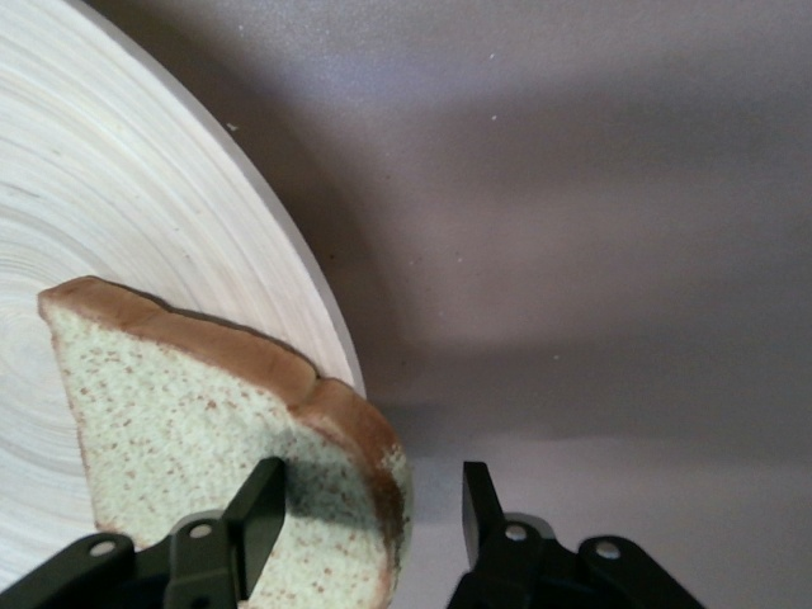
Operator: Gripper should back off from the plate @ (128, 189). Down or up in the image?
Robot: down
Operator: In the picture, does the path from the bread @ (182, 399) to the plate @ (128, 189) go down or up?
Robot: up
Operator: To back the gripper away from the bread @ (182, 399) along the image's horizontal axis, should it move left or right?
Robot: right
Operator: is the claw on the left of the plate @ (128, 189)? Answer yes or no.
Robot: no
